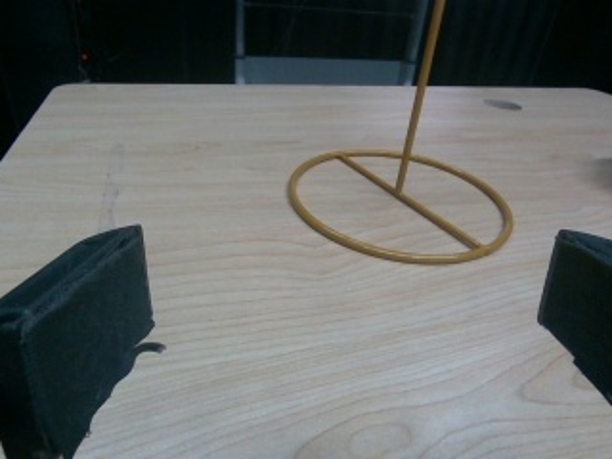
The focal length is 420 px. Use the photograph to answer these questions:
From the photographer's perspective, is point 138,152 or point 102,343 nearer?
point 102,343

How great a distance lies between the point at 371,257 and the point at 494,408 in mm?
103

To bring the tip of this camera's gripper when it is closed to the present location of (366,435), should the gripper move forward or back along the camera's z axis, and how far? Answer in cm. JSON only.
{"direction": "forward", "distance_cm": 3.8}

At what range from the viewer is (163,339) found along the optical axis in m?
0.181

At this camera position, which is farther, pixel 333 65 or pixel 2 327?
pixel 333 65

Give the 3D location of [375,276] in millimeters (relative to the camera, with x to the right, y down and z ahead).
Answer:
(39, 26, 229)

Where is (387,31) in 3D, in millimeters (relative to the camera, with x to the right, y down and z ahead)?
(391, -949, 1986)

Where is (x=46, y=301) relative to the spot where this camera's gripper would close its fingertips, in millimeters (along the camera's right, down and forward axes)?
(-48, 3, -53)

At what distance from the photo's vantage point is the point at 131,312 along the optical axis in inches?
3.21

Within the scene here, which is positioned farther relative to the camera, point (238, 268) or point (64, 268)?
point (238, 268)

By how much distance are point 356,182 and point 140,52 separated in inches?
64.24

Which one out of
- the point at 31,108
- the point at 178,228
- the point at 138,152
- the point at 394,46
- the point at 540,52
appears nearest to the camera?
the point at 178,228

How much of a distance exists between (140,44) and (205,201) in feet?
5.306

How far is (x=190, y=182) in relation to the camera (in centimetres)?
30.3

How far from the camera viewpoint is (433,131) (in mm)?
445

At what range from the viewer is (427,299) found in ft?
0.710

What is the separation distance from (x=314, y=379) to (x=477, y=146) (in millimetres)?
330

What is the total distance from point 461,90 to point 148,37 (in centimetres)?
138.0

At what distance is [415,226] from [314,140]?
157mm

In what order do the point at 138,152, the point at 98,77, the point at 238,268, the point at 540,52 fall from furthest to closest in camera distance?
1. the point at 98,77
2. the point at 540,52
3. the point at 138,152
4. the point at 238,268

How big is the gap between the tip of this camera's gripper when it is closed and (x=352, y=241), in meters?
0.136

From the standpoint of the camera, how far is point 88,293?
0.224 ft

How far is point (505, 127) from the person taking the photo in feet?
1.570

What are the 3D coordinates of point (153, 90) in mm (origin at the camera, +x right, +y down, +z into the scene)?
(-179, -164, 489)

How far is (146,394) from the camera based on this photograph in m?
0.158

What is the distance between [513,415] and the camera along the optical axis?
16.2 centimetres

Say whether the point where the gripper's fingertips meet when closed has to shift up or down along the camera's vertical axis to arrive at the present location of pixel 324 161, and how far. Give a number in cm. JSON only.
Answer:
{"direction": "up", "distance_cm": 6.5}
